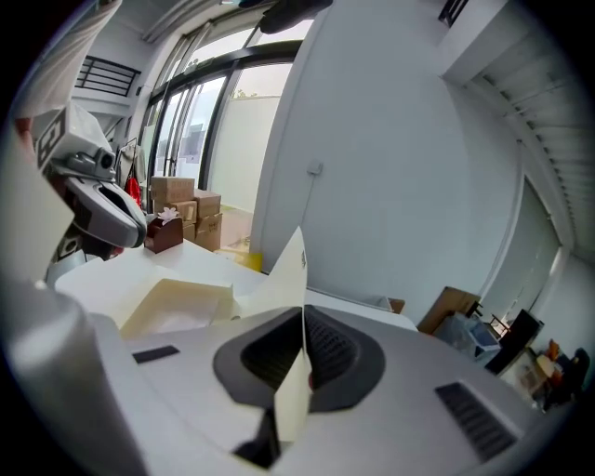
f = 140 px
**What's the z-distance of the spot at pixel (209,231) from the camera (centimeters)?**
115.7 centimeters.

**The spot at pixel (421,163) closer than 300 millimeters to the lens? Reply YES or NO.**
NO.

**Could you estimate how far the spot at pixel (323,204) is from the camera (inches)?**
36.1 inches.

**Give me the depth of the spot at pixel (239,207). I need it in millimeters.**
1435 millimeters.

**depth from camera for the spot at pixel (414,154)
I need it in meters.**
0.698 meters.

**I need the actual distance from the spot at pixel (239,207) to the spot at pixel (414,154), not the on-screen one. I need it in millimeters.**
1611 millimeters.

